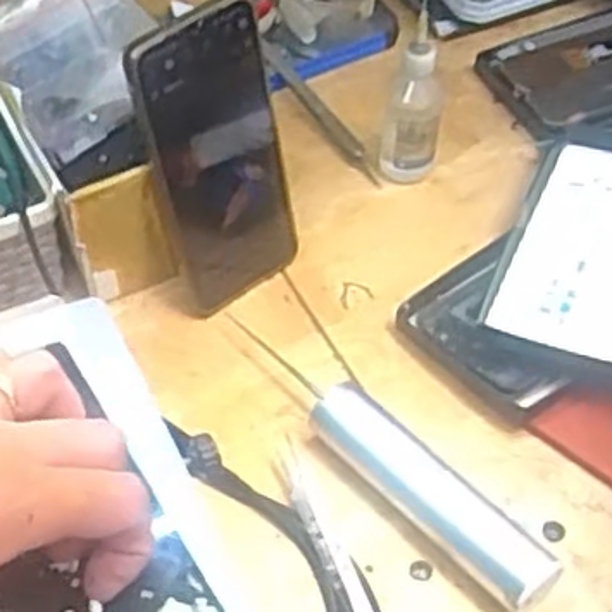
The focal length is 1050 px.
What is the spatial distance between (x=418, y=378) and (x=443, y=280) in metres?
0.065

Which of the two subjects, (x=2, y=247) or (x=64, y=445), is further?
(x=2, y=247)

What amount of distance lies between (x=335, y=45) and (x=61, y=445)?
0.478 metres

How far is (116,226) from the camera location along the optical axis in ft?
1.901

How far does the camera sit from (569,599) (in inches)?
19.68

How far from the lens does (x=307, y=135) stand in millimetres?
714

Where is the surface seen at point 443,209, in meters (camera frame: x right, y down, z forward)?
(0.084, -0.058, 0.666)

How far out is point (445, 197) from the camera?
0.675 metres

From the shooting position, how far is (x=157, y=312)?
0.616m

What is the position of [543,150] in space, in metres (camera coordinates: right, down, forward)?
(0.145, -0.094, 0.679)

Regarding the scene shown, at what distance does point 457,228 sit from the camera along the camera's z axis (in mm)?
652

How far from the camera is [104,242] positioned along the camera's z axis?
0.583 metres

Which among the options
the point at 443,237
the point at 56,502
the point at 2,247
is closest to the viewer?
the point at 56,502

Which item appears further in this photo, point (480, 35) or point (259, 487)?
point (480, 35)

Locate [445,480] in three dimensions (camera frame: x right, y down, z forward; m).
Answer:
(0.068, 0.085, 0.516)

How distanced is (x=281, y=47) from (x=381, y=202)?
0.535ft

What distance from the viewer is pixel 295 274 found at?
64.1 centimetres

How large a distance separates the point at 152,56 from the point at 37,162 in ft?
0.330

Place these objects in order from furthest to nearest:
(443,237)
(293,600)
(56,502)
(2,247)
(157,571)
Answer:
(443,237)
(2,247)
(293,600)
(157,571)
(56,502)

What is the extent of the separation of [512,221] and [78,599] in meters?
0.382

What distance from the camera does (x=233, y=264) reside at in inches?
25.04

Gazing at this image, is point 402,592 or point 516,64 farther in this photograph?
point 516,64

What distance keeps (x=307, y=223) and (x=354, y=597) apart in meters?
0.259
